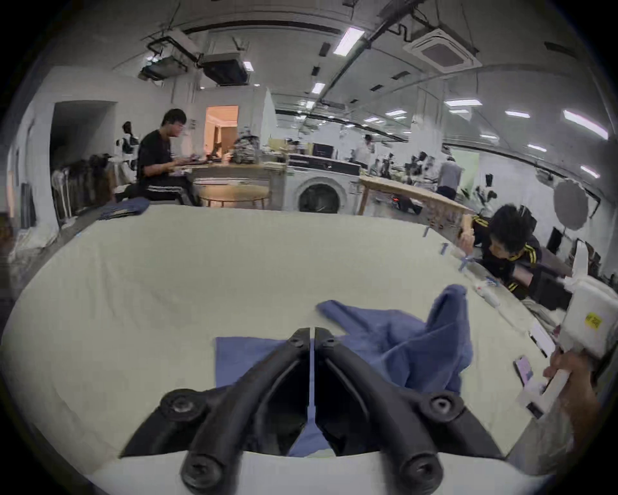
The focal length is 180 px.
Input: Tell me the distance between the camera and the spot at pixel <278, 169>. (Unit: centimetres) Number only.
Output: 142
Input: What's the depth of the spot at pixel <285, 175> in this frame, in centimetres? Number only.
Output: 140
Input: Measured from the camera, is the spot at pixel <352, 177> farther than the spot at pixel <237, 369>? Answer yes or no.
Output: yes
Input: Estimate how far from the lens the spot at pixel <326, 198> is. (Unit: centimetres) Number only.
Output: 145
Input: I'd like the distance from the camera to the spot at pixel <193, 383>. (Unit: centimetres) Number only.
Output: 19
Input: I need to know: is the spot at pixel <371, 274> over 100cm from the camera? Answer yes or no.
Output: no
